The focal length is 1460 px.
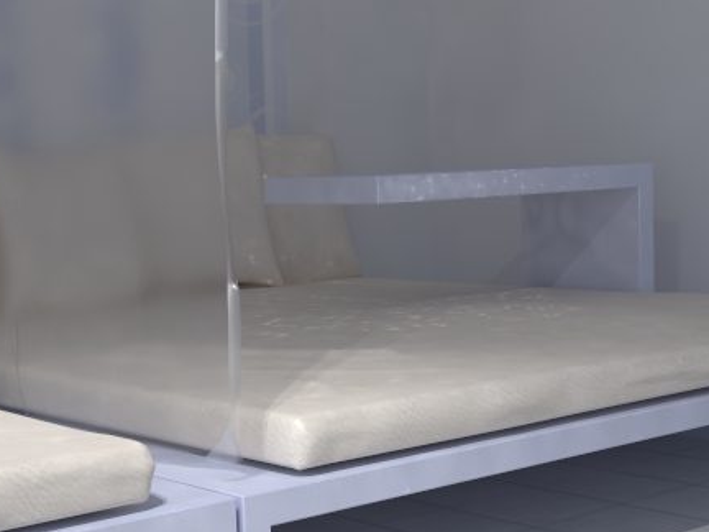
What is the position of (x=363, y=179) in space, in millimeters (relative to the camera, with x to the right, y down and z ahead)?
(19, -204, 3486)

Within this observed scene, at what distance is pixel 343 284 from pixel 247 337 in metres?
1.34

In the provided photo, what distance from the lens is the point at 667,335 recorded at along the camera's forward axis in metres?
3.14

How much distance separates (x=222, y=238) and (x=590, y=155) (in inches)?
113

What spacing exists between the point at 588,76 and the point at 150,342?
2.82m

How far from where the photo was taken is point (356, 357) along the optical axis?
2.81 meters

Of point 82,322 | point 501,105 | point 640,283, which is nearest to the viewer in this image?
point 82,322

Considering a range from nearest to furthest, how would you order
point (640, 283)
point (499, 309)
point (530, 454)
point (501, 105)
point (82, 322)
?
point (82, 322) < point (530, 454) < point (499, 309) < point (640, 283) < point (501, 105)

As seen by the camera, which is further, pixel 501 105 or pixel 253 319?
pixel 501 105

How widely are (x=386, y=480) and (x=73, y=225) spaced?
0.68 m

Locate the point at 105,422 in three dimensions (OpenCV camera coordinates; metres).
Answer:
(-0.41, 0.26, 2.38)

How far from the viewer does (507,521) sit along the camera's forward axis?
10.5ft

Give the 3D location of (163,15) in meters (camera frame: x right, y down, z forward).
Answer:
(-0.29, -0.38, 2.19)

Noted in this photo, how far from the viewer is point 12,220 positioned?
2554 millimetres

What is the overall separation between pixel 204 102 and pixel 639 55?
280 cm

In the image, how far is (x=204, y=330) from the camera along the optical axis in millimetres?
2238

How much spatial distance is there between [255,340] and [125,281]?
35.6 inches

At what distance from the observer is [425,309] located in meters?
3.68

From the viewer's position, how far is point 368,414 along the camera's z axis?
92.5 inches

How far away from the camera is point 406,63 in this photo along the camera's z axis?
17.2 ft

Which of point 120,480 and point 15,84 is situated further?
point 15,84

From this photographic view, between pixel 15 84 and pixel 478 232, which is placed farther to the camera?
pixel 478 232

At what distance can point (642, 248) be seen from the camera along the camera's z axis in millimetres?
4168
